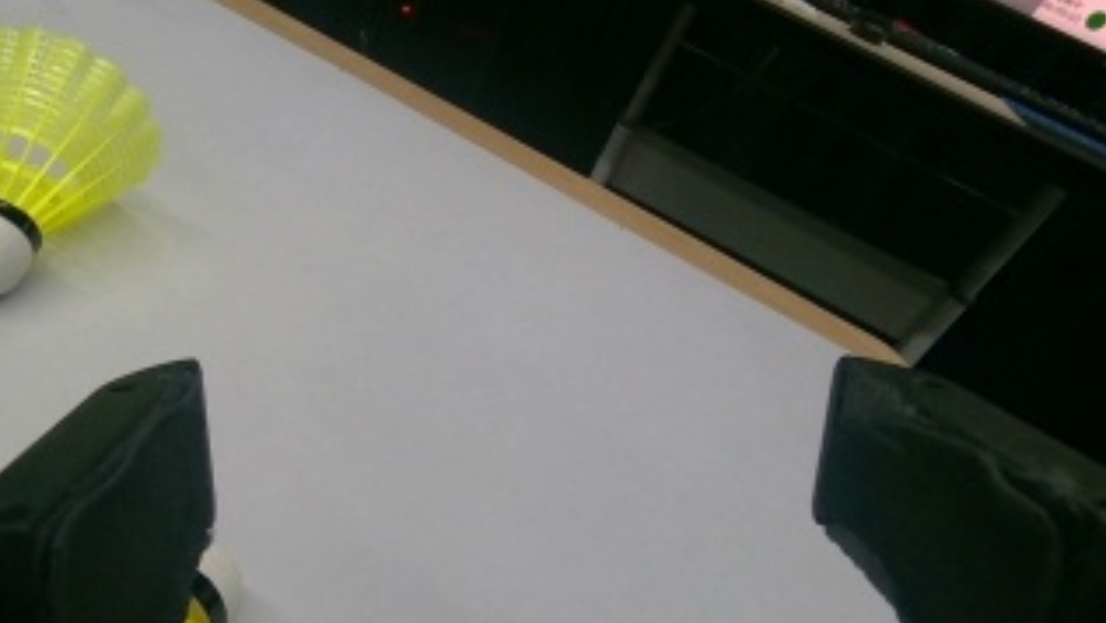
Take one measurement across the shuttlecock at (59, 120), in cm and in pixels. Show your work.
True size ≈ 7.4 cm
Edges: (30, 266), (76, 39)
Apparent size = √((76 − 30)² + (266 − 39)²) = 232 px
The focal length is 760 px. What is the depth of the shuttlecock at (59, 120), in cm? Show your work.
Depth = focal length × true size / apparent size = 760 × 7.4 / 232 = 24.2 cm
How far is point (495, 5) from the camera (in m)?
1.716
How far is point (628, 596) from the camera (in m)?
0.228
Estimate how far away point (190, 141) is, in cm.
34.1
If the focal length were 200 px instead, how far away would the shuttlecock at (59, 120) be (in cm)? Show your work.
Depth = focal length × true size / apparent size = 200 × 7.4 / 232 = 6.4 cm
